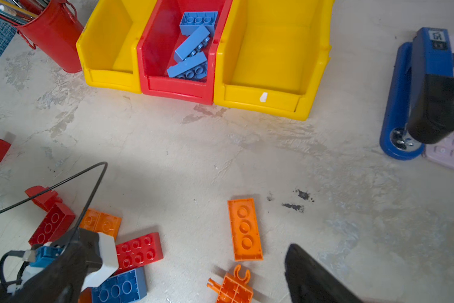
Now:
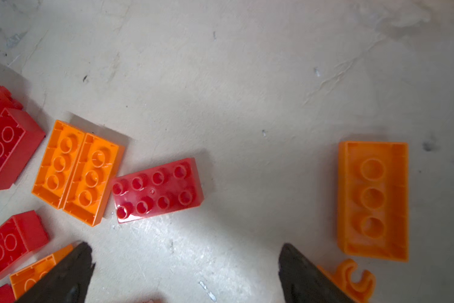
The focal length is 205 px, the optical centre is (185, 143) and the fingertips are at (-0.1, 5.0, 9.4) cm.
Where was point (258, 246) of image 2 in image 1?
[197, 268]
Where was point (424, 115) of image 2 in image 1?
[265, 183]
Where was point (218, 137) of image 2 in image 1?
[172, 205]
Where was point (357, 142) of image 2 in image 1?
[235, 200]
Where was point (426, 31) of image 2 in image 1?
[258, 144]
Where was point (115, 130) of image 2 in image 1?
[116, 209]
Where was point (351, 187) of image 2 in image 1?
[235, 223]
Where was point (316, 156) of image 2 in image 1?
[220, 209]
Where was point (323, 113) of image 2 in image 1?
[221, 187]
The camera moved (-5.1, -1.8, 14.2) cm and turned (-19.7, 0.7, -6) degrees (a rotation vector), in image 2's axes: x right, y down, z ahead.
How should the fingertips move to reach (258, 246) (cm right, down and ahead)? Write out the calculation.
Same point in image 1: (197, 268)
Lens distortion: small
With the camera's turn undone = (197, 268) rotated by (19.7, -0.7, 6) degrees = (185, 186)
Disparity in x = 185 − 258 = -73 px
Pixels from centre = 185 − 185 = 0 px
Depth = (focal length × move right − pixels from centre × move ahead) ÷ disparity = (205 × (-5.1) − 0 × 14.2) ÷ (-73) = (-1045.5 − 0) ÷ (-73) = -1045.5 ÷ (-73) = 14.3 cm
Right of the camera ≈ 5.1 cm
Down from the camera ≈ 6.8 cm
Offset = (right, down, depth) − fingertips = (5.1, 6.8, 14.3) − (-0.1, 5.0, 9.4) = (5.2, 1.8, 4.9) cm
Would closing now pinch that exact spot? no
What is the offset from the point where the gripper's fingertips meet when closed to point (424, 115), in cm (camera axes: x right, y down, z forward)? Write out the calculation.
Same point in image 1: (265, 183)
Lens distortion: small
With the camera's turn undone = (265, 183) rotated by (19.7, -0.7, 6) degrees = (260, 120)
Disparity in x = 260 − 424 = -164 px
Pixels from centre = 260 − 185 = 75 px
Depth = (focal length × move right − pixels from centre × move ahead) ÷ disparity = (205 × (-5.1) − 75 × 14.2) ÷ (-164) = (-1045.5 − 1065) ÷ (-164) = -2110.5 ÷ (-164) = 12.9 cm
Right of the camera = (x − centre x) × depth ÷ focal length = (424 − 185) × 12.9 ÷ 205 = 15.0 cm
Down from the camera = (y − centre y) × depth ÷ focal length = (115 − 143) × 12.9 ÷ 205 = -1.8 cm
Offset = (right, down, depth) − fingertips = (15.0, -1.8, 12.9) − (-0.1, 5.0, 9.4) = (15.1, -6.8, 3.5) cm
Would closing now pinch that exact spot? no
